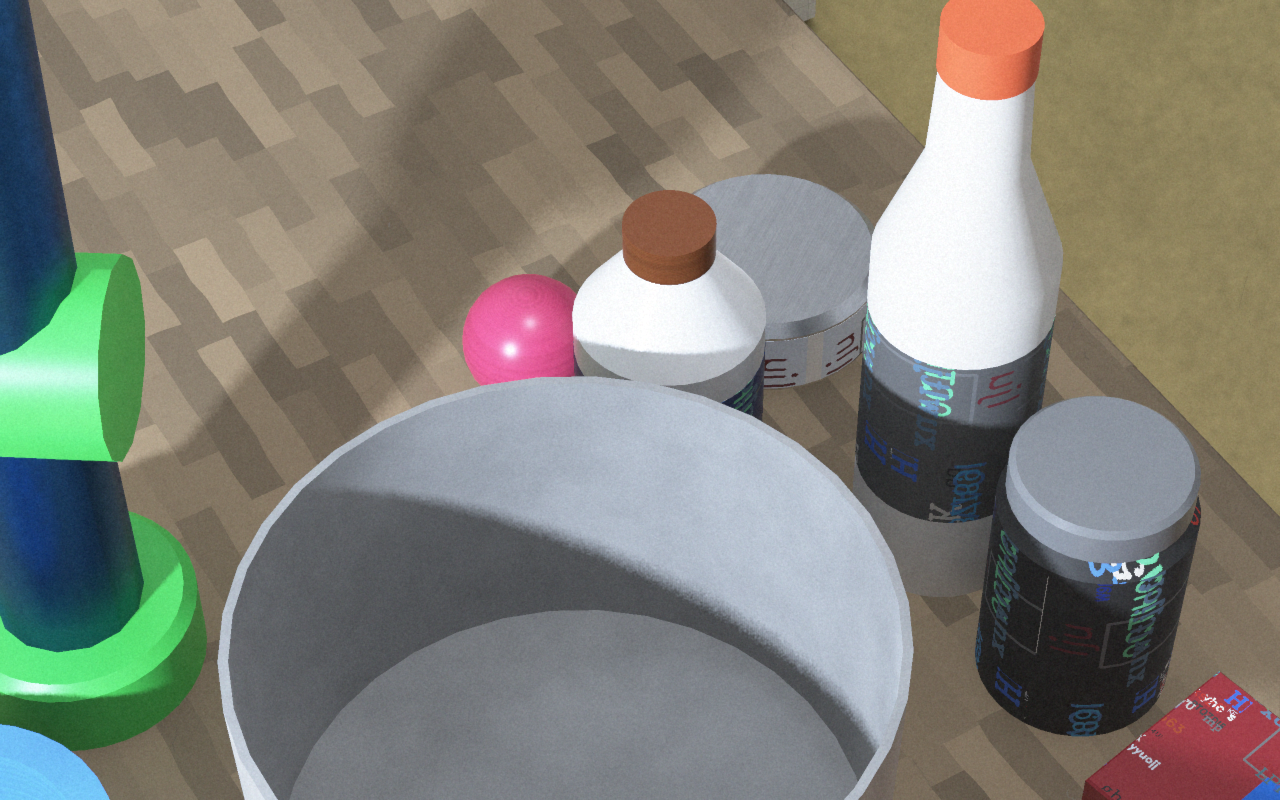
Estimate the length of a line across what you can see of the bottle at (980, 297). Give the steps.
Actual span ~ 5.9 cm
Endpoints: (868, 289), (1056, 304)
Apparent span = sqrt((1056 - 868)**2 + (304 - 289)**2) = 189 px
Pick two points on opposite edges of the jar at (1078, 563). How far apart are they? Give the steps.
Actual span ~ 6.2 cm
Endpoints: (989, 544), (1185, 587)
Apparent span = sqrt((1185 - 989)**2 + (587 - 544)**2) = 201 px
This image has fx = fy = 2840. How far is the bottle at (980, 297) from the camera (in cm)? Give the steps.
Depth = focal length * actual span / apparent span = 2840 * 5.9 / 189 = 88.7 cm
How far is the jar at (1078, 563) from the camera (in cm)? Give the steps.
Depth = focal length * actual span / apparent span = 2840 * 6.2 / 201 = 87.6 cm
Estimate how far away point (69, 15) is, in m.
1.180
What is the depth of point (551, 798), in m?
0.914
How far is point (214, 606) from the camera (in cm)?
97.2
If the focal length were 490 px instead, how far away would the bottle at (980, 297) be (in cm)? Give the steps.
Depth = focal length * actual span / apparent span = 490 * 5.9 / 189 = 15.3 cm
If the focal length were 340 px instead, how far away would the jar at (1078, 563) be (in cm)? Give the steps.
Depth = focal length * actual span / apparent span = 340 * 6.2 / 201 = 10.5 cm
